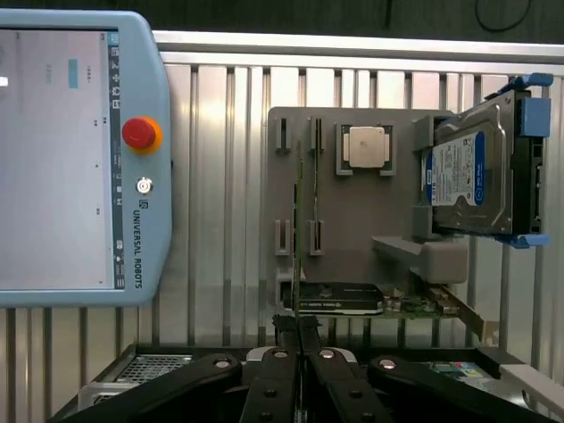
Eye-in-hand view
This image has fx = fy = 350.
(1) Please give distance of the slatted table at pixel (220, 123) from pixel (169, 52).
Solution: 9.7 centimetres
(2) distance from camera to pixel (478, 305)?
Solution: 40.0 centimetres
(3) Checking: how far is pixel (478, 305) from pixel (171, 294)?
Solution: 35.0 centimetres
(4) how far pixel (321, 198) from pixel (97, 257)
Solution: 24.3 centimetres
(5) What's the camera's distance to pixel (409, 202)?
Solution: 38.9 centimetres
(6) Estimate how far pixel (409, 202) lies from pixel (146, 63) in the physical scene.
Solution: 30.9 centimetres
